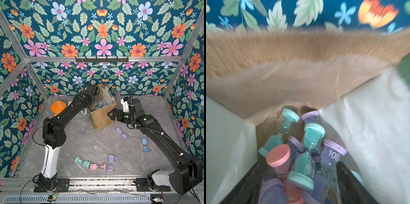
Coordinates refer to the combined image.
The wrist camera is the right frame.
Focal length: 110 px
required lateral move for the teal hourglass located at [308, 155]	right
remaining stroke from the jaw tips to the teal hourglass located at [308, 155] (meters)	0.07
